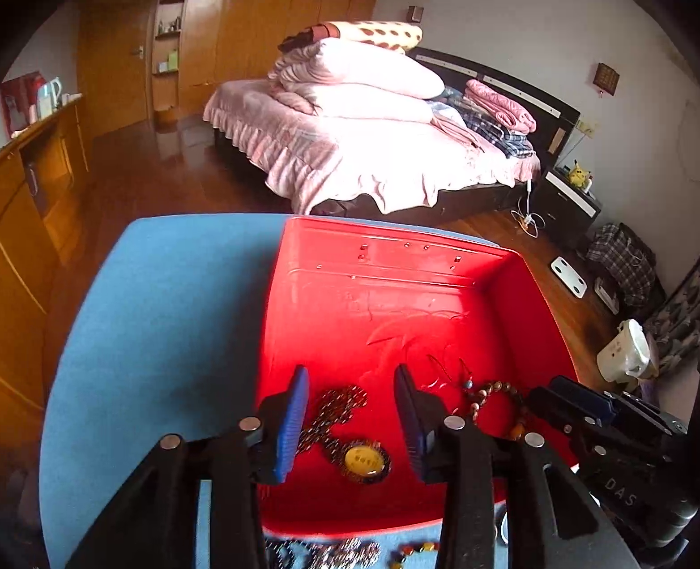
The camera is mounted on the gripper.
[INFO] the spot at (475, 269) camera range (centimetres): 28.5
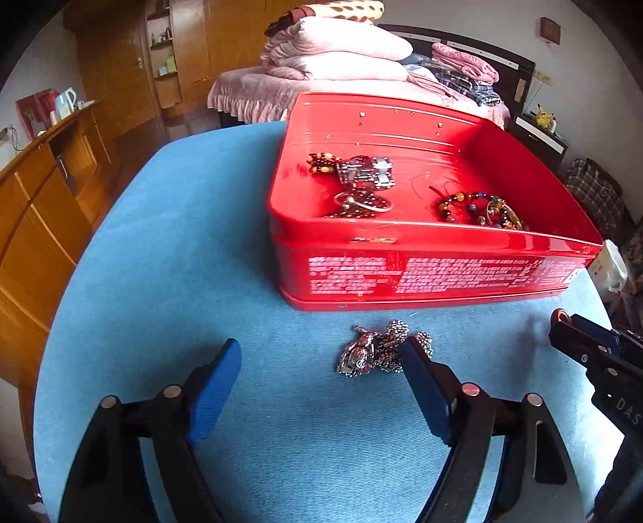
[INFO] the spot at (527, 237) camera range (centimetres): 8.9
